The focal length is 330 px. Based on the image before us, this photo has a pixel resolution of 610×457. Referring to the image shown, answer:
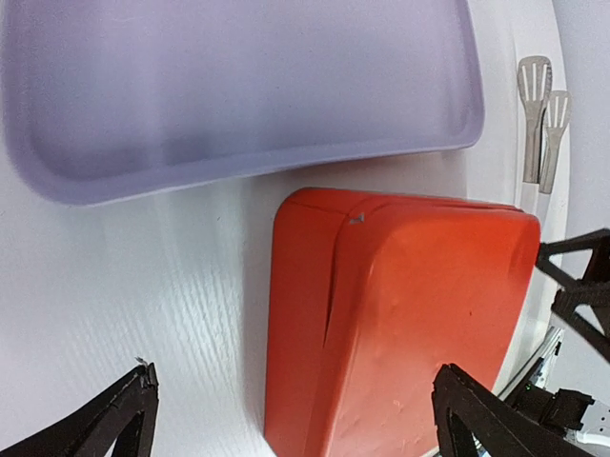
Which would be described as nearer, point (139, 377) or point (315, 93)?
point (139, 377)

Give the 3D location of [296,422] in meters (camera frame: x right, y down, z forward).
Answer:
(0.000, 0.103, 0.147)

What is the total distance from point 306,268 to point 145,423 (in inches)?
3.51

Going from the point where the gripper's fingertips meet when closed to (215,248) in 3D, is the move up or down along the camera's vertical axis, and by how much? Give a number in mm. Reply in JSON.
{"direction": "up", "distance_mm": 41}

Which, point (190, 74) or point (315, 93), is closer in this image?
point (190, 74)

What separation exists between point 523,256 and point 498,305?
0.040m

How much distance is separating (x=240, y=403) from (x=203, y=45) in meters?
0.195

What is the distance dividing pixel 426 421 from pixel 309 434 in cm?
8.3

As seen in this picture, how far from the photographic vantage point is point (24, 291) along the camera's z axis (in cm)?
10.8

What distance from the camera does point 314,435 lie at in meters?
0.132

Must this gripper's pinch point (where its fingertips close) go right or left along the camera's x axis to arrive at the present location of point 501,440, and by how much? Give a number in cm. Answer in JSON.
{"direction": "right", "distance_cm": 4.8}

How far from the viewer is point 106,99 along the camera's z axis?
115 millimetres

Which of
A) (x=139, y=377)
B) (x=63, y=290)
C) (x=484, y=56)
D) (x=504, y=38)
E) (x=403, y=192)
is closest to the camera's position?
(x=139, y=377)

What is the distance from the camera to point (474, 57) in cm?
22.2

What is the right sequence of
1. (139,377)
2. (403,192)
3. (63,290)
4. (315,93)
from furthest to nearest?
(403,192) → (315,93) → (63,290) → (139,377)

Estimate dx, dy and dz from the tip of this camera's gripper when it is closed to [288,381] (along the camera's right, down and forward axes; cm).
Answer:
(-0.4, 2.9, 6.2)

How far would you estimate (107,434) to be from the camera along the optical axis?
0.200 ft

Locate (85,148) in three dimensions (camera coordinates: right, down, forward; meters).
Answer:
(-0.088, -0.031, 0.115)

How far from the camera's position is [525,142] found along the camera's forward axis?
0.964 ft

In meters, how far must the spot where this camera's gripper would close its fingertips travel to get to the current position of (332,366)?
0.033

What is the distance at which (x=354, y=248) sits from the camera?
11.7cm

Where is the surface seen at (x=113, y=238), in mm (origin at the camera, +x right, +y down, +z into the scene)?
(-80, 7, 127)

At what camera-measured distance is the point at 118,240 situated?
0.421ft

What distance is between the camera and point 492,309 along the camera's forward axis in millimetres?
174

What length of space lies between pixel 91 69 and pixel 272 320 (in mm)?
150

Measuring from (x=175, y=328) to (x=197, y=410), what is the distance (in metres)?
0.057

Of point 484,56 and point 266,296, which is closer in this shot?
point 266,296
